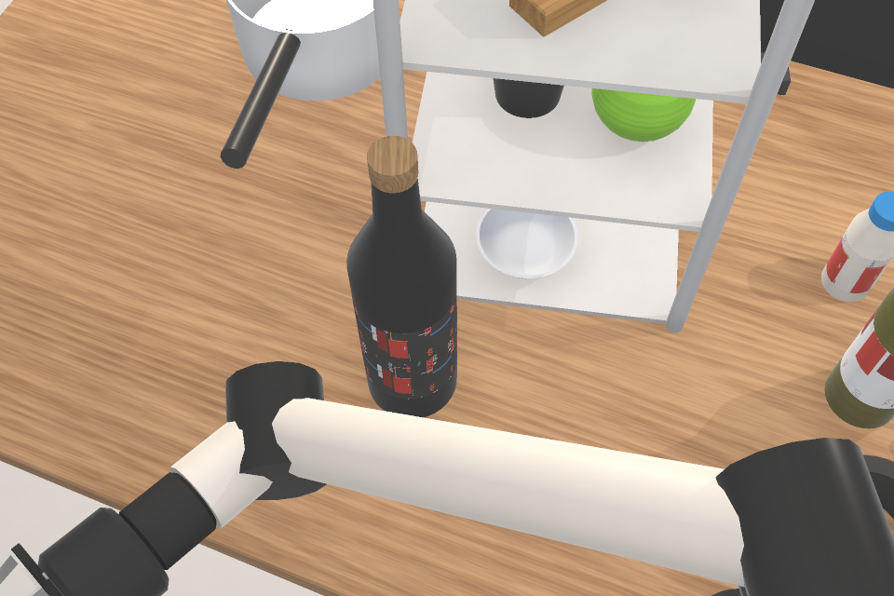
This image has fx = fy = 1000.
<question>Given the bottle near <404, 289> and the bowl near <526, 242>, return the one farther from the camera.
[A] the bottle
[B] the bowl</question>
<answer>[B] the bowl</answer>
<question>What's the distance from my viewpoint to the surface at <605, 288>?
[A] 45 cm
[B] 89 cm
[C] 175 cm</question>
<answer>[B] 89 cm</answer>
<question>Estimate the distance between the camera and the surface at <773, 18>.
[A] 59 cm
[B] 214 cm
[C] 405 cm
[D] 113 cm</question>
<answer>[D] 113 cm</answer>
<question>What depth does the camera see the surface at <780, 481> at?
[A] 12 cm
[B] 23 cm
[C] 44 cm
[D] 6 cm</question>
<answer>[C] 44 cm</answer>
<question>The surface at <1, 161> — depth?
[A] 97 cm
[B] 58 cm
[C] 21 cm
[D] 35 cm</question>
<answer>[A] 97 cm</answer>
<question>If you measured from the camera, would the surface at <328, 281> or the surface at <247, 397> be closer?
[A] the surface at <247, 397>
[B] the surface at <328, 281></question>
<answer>[A] the surface at <247, 397></answer>
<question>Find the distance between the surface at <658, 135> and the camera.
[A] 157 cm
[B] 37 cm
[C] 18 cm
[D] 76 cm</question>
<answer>[D] 76 cm</answer>
